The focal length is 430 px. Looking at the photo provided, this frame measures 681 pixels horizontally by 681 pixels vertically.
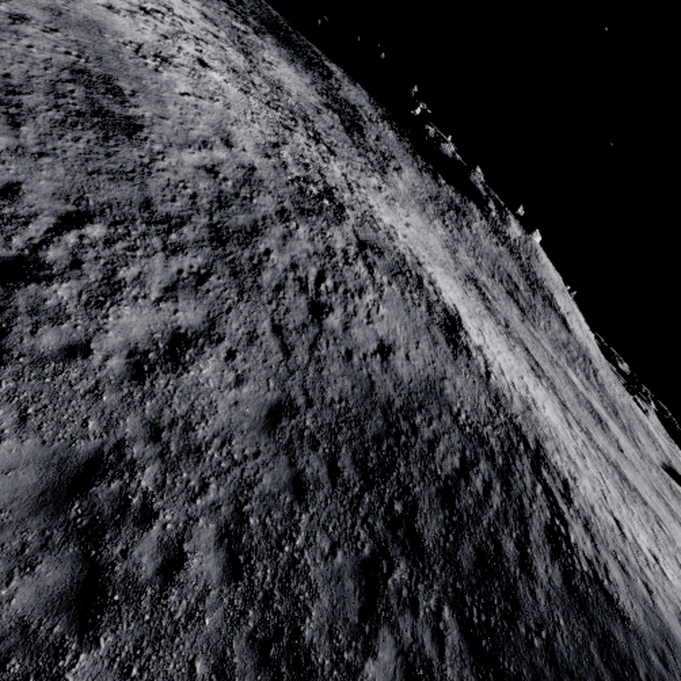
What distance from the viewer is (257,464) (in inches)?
359

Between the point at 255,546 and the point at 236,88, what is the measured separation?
24.6 metres

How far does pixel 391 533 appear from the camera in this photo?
33.3 feet

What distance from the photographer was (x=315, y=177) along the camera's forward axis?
24.3m

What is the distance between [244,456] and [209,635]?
3.19 meters

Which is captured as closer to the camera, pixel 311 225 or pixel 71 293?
pixel 71 293

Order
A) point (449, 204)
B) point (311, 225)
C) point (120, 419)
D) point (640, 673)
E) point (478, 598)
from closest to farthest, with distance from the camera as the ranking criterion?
1. point (120, 419)
2. point (478, 598)
3. point (640, 673)
4. point (311, 225)
5. point (449, 204)

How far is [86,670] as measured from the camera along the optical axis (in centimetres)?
562

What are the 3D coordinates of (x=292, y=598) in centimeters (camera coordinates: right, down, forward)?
(-83, 460, 772)

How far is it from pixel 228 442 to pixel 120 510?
2396mm

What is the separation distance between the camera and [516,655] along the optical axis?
992 centimetres

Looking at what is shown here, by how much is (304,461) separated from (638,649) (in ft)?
42.0

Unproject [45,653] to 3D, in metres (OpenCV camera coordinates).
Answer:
(-3.60, 3.84, 5.51)

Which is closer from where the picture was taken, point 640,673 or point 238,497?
point 238,497

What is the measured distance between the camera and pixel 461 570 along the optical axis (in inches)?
423

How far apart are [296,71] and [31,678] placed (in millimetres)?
60330

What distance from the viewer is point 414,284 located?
78.5 ft

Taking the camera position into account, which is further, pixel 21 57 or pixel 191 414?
pixel 21 57

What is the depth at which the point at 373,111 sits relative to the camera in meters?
71.8

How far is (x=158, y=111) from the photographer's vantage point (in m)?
15.7

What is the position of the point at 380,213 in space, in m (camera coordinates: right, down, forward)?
(3.08, -9.41, 32.27)

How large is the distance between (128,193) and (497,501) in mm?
14215

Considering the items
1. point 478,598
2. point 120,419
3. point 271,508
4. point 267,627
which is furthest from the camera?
point 478,598
